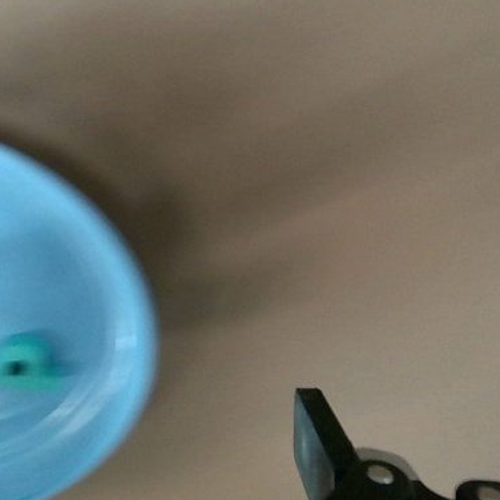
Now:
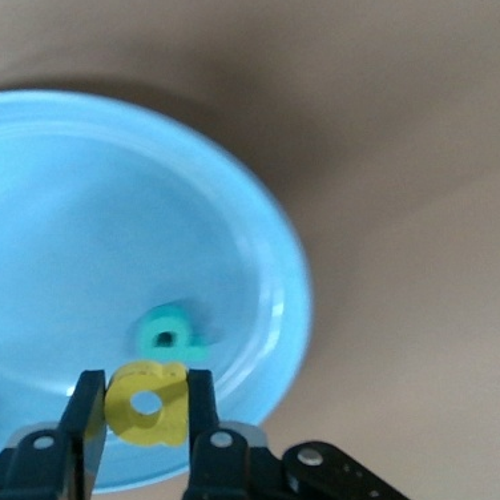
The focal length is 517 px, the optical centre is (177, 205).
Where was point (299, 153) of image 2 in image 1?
[158, 206]
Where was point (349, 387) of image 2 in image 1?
[196, 432]
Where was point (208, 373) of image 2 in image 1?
on the gripper
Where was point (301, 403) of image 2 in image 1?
[150, 445]
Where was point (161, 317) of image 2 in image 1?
[16, 345]
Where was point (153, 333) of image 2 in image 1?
[6, 361]
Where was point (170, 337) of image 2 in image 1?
[23, 366]
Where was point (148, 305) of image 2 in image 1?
[4, 335]
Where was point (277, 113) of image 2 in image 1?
[139, 168]
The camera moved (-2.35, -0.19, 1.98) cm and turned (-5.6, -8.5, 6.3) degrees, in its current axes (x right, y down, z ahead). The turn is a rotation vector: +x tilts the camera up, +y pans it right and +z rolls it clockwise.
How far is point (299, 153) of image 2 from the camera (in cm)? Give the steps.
Match in image 1: (158, 206)
Lens distortion: small
Without the rotation = (158, 206) rotated by (5.6, 8.5, -6.3) degrees = (232, 153)
Parallax in x = 232 − 299 = -67 px
Pixels from centre = 232 − 177 = 55 px
Depth = (focal length × move right − pixels from centre × move ahead) ÷ parallax = (517 × (-2.35) − 55 × 1.98) ÷ (-67) = (-1214.95 − 108.9) ÷ (-67) = -1323.85 ÷ (-67) = 19.8 cm
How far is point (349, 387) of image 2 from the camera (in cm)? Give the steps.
Match in image 1: (196, 432)
Lens distortion: small
Without the rotation = (196, 432) rotated by (5.6, 8.5, -6.3) degrees = (293, 370)
Parallax in x = 293 − 349 = -56 px
Pixels from centre = 293 − 177 = 116 px
Depth = (focal length × move right − pixels from centre × move ahead) ÷ parallax = (517 × (-2.35) − 116 × 1.98) ÷ (-56) = (-1214.95 − 229.68) ÷ (-56) = -1444.63 ÷ (-56) = 25.8 cm
